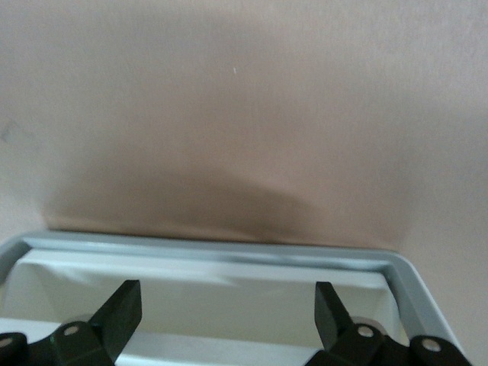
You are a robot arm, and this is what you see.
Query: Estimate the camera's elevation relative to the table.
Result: It's 16.3 centimetres up.
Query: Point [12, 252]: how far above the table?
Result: Its height is 2.8 centimetres.
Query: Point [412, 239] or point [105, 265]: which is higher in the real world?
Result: It's point [105, 265].
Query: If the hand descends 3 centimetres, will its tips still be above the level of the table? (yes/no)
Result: yes
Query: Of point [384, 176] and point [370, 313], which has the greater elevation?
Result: Point [370, 313] is higher.
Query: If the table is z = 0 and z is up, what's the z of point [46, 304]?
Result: Its height is 3.8 centimetres.
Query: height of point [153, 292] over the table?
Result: It's 3.0 centimetres up.
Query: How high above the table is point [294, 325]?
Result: Its height is 2.4 centimetres.
